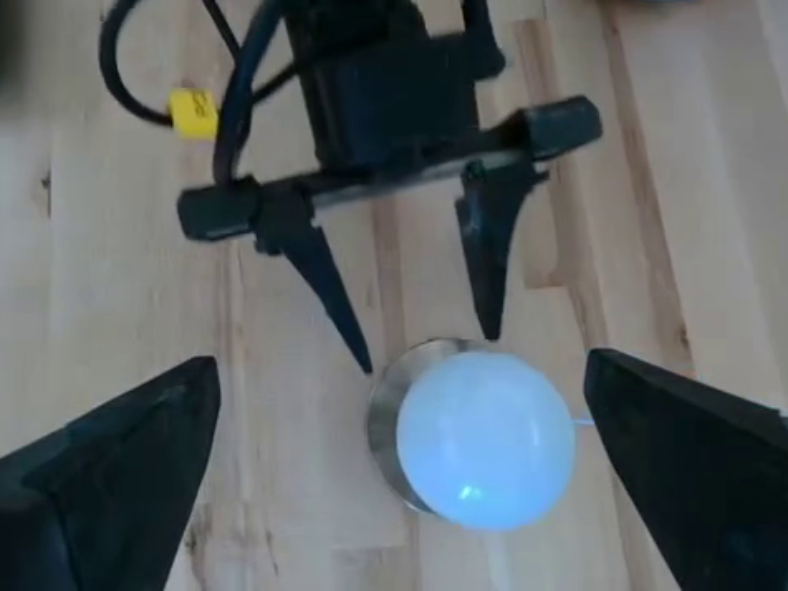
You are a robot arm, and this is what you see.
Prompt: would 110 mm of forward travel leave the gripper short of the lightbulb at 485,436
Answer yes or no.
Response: no

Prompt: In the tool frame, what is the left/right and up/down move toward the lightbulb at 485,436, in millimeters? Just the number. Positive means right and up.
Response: (32, -45)

